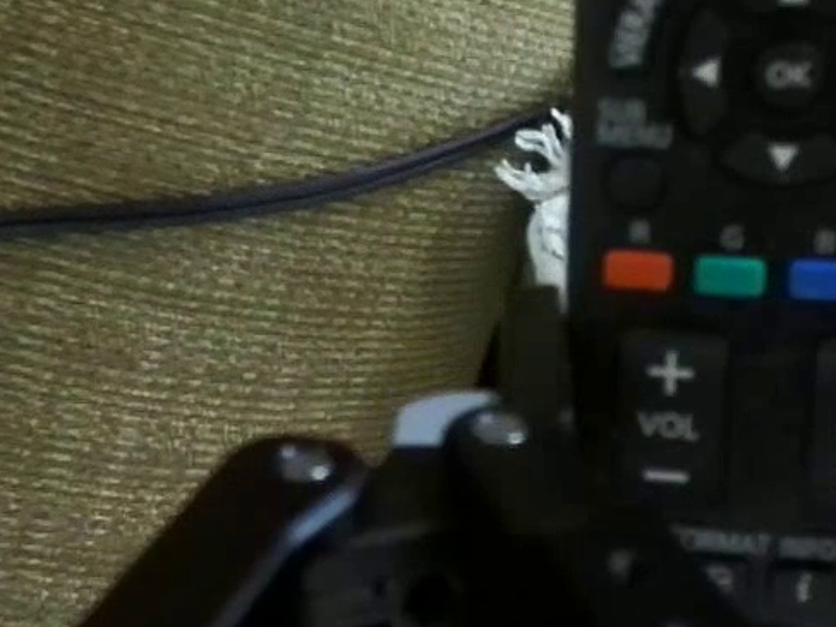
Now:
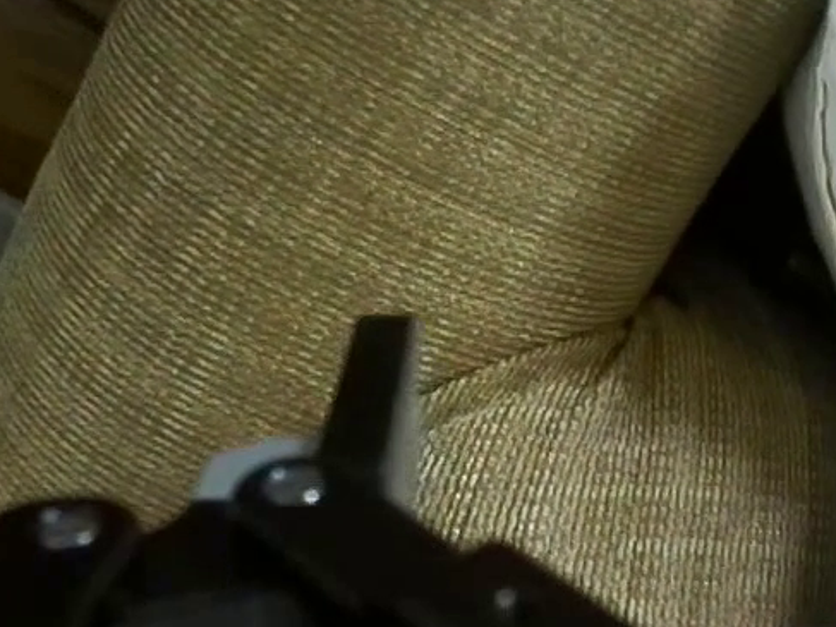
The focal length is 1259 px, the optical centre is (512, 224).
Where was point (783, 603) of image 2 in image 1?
out of view
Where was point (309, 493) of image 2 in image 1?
on the gripper
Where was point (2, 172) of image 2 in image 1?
out of view
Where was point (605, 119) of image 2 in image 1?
[310, 428]
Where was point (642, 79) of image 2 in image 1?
[342, 370]
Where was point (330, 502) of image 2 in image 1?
on the gripper
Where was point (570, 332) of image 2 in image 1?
out of view
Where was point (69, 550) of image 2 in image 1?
on the gripper
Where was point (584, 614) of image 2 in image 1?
on the gripper
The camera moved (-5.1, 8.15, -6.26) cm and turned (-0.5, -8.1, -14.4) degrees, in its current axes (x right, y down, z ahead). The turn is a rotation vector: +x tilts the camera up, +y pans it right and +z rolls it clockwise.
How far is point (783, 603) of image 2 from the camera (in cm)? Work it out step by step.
Same point in image 1: out of view, so can't triangulate
Depth by eye ≈ 44.8 cm
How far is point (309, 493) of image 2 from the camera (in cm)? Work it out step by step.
Same point in image 1: it moves with the camera, so can't triangulate
Depth by eye ≈ 11.3 cm
